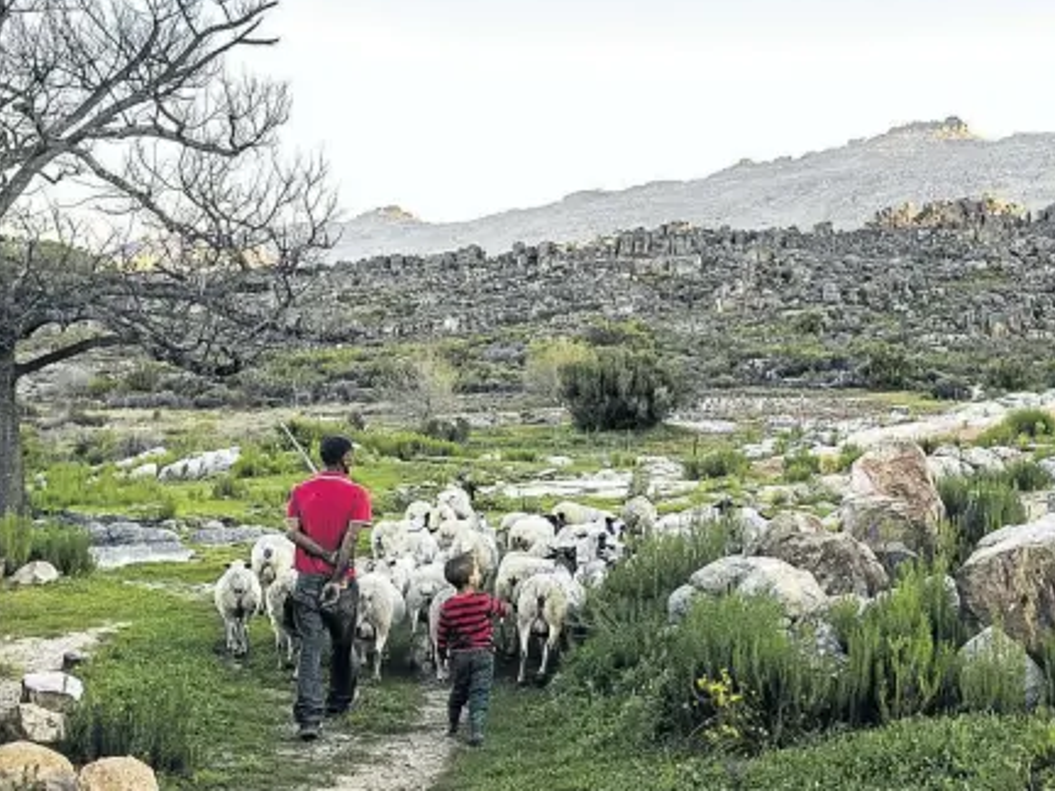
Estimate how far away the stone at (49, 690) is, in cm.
753.1
